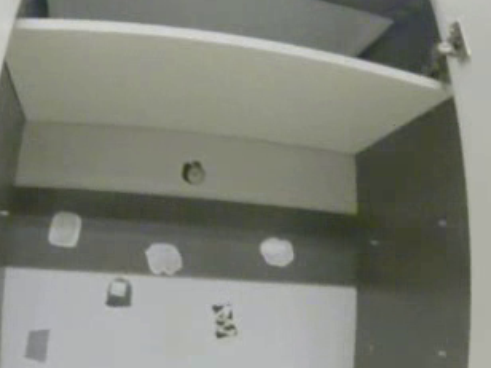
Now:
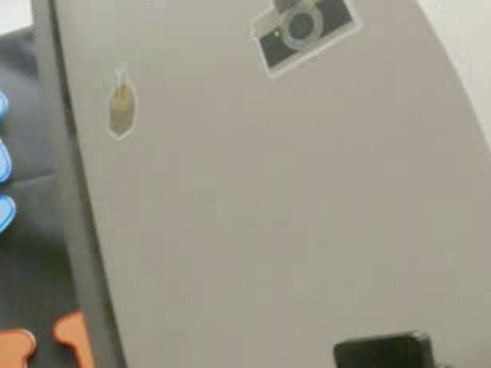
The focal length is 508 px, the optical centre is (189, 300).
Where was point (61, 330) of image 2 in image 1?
out of view
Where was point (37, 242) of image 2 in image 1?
out of view
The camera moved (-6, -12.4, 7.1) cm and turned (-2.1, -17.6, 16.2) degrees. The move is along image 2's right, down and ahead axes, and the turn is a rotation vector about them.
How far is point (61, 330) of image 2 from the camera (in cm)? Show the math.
Same point in image 1: out of view, so can't triangulate
Depth ≈ 84.9 cm
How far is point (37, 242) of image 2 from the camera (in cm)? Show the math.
Same point in image 1: out of view, so can't triangulate
Depth ≈ 86.6 cm
